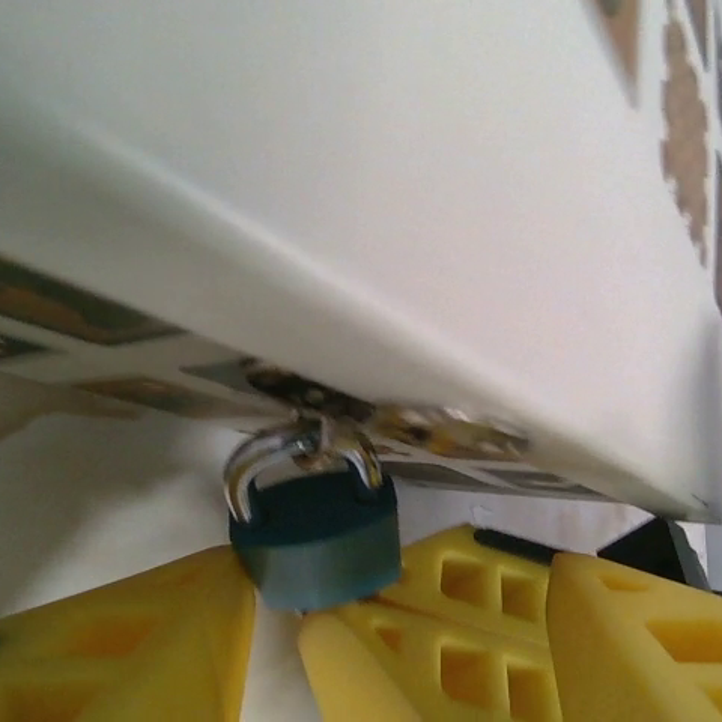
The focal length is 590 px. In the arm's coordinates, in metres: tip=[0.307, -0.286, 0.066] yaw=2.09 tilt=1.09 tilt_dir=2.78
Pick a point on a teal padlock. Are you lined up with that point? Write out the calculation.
Teal padlock: at (315, 534)
Where the gripper would land if it went straight down: (393, 580)
Error right in the image ≈ -0.016 m
Error up in the image ≈ 0.009 m
Image right, in the arm's axes = (cos(yaw), sin(yaw)) = (cos(2.09), sin(2.09)) = (-0.496, 0.868)
Image up, in the arm's axes = (-sin(yaw), cos(yaw)) = (-0.868, -0.496)
Move = error right × image right + error up × image up = -0.016 × (-0.496, 0.868) + 0.009 × (-0.868, -0.496) = (0.000, -0.018) m
New position = tip + move = (0.307, -0.286) + (0.000, -0.018) = (0.307, -0.304) m
Distance to move = √(0.000² + (-0.018)²) = 0.018 m
Lined up (within 0.02 m)? 0.018 < 0.02, so yes
